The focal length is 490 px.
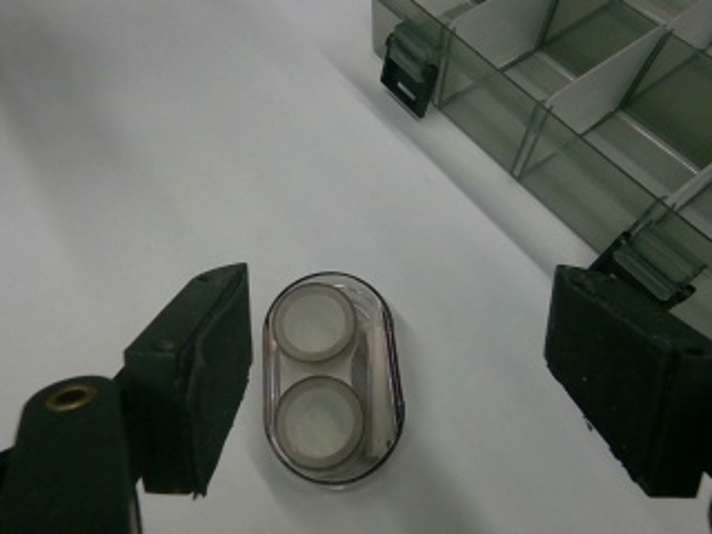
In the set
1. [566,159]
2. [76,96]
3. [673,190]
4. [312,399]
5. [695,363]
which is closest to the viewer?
[695,363]

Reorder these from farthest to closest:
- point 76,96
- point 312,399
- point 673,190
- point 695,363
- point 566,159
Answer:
1. point 76,96
2. point 673,190
3. point 566,159
4. point 312,399
5. point 695,363

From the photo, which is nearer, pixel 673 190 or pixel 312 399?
pixel 312 399

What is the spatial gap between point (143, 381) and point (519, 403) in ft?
0.406

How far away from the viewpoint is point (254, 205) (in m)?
0.192

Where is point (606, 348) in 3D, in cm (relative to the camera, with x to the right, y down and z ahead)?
(4.2, 1.4, 8.2)

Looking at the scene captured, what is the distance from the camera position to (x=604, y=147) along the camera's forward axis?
201 millimetres

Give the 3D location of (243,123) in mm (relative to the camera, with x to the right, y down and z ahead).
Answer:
(-49, -63, 211)

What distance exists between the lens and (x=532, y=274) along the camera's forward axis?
0.578 ft

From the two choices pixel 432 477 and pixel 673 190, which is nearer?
pixel 432 477

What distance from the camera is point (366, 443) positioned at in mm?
135

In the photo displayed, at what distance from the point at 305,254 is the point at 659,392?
5.13 inches

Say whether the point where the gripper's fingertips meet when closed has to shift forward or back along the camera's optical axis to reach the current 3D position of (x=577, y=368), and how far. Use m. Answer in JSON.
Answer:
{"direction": "back", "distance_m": 0.021}

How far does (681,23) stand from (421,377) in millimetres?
165

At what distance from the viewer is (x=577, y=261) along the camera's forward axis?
0.586 ft

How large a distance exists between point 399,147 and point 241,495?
14.3 centimetres

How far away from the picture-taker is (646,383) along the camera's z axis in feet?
0.237

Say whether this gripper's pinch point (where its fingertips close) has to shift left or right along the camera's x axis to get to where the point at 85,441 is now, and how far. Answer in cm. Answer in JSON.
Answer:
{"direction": "left", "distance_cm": 4.1}

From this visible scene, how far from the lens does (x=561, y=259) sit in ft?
0.588

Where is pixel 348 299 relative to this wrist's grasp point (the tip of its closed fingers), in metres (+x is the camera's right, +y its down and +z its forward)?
(-0.012, 0.004, 0.041)

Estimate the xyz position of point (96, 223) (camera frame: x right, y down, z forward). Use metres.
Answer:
(-0.102, -0.017, 0.189)

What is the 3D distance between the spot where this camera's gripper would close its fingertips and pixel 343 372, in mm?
44

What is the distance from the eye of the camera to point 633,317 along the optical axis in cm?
7.7

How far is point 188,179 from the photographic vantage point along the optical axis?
198 mm

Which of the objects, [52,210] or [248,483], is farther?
[52,210]

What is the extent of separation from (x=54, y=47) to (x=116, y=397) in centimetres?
24.0

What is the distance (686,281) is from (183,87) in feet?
0.698
